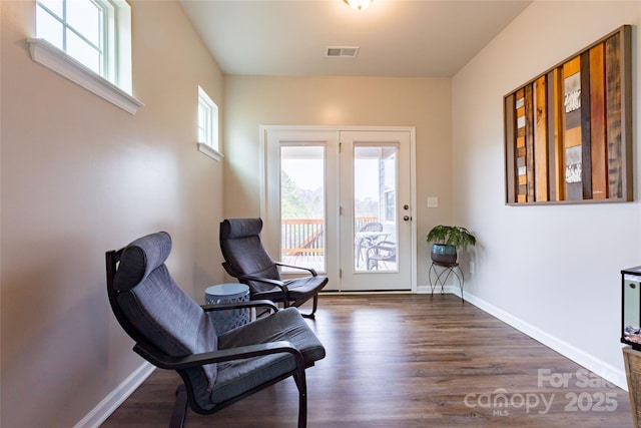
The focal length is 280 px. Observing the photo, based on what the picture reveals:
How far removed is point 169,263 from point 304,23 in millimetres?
2338

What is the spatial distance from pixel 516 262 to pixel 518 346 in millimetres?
737

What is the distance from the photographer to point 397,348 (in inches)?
85.4

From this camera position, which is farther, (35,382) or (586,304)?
(586,304)

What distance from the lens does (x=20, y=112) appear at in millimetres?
1021

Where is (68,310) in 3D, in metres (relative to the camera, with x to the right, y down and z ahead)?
(-1.11, 0.42, 1.23)

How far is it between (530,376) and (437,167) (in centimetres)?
249

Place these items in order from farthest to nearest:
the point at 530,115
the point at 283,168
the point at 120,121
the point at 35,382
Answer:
the point at 283,168 → the point at 530,115 → the point at 120,121 → the point at 35,382

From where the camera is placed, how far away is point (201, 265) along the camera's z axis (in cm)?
273

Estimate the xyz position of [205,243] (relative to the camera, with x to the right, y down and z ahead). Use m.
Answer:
(-1.16, 0.29, 2.84)

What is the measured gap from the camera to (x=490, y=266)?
9.60 ft

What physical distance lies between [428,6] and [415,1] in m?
0.14

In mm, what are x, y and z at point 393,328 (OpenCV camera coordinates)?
(659, 1037, 2539)

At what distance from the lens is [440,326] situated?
2.57m

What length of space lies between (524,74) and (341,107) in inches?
74.9

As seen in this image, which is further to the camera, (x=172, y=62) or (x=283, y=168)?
(x=283, y=168)

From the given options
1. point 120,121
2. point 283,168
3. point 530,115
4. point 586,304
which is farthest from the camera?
point 283,168

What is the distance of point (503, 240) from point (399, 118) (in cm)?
189

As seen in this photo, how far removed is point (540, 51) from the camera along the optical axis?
223cm

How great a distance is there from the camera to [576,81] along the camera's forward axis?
6.21 ft

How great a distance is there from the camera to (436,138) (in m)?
3.65

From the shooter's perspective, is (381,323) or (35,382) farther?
(381,323)

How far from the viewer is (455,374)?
181 centimetres
